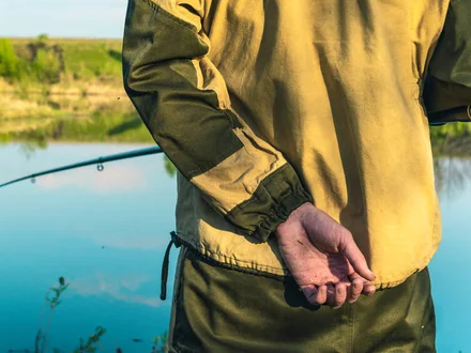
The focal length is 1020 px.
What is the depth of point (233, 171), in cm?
150.3
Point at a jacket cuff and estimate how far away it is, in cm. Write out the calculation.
Position in the image: (270, 203)
Edges: (240, 230), (299, 179)
Size in the image = √((299 - 240)² + (230 - 179)²) = 78 px
True size ≈ 11.5 cm
Distance = focal length · true size / size in the image = 1020 · 11.5 / 78 = 150.4 cm
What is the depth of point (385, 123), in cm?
150.6
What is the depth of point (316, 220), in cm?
149.0
